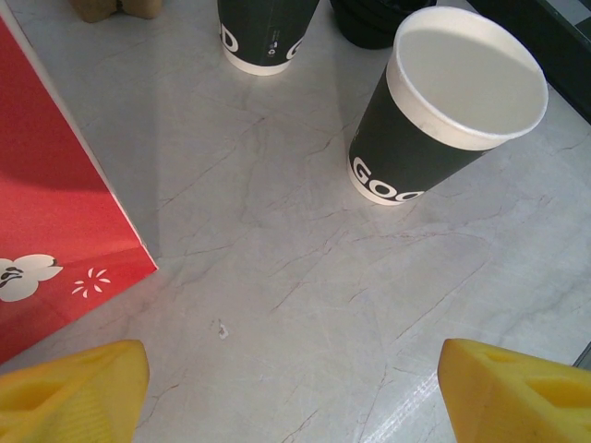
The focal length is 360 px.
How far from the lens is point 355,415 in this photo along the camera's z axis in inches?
8.42

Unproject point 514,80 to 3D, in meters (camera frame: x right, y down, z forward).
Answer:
(0.127, -0.080, 0.203)

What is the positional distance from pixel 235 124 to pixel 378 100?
11.3 cm

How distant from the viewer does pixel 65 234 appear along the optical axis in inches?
5.48

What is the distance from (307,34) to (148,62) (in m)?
0.142

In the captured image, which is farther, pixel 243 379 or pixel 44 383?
pixel 243 379

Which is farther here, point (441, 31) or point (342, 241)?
point (342, 241)

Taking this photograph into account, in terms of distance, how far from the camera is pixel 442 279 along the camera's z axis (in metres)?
0.261

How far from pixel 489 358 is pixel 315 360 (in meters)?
0.156

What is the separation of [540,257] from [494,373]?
270mm

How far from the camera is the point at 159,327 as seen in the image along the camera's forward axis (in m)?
0.210

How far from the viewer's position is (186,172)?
250 millimetres

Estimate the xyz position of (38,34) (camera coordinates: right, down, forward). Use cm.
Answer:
(-18.7, -14.0, 26.7)

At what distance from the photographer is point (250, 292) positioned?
9.01 inches

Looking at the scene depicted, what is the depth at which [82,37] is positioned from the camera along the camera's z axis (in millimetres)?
274

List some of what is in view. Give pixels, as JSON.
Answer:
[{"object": "dark band", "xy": [404, 148]}]

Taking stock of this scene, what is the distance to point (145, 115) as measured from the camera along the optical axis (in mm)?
260

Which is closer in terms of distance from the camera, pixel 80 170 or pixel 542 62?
pixel 80 170
